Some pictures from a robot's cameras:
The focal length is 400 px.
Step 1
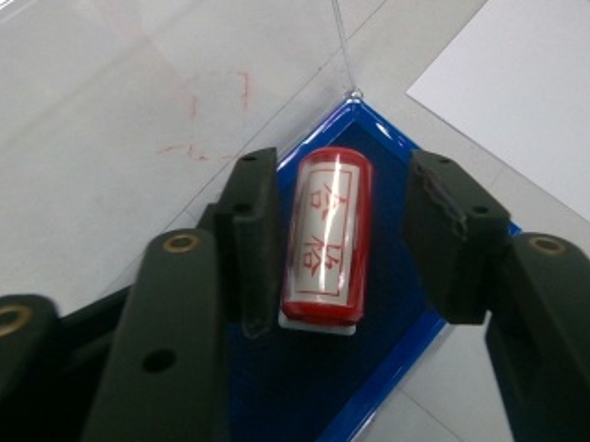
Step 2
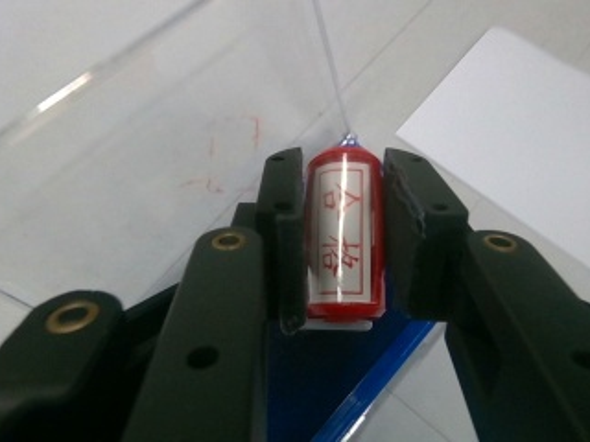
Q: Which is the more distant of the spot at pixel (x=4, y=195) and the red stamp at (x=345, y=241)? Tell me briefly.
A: The spot at pixel (x=4, y=195).
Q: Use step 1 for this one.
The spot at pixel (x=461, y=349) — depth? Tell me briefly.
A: Somewhere near 145 millimetres.
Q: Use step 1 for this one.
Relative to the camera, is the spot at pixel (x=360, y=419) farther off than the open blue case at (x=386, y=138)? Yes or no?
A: No
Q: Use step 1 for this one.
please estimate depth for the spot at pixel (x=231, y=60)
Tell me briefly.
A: 185 millimetres or so.
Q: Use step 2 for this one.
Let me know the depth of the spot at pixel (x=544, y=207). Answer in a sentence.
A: The camera is 188 millimetres from the spot at pixel (x=544, y=207).
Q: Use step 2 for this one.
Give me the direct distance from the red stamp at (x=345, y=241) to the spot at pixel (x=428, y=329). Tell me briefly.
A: Best guess: 76 millimetres.
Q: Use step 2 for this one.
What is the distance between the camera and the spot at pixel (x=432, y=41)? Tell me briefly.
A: Around 229 millimetres.
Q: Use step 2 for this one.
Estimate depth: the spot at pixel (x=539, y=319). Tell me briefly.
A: 58 millimetres from the camera.
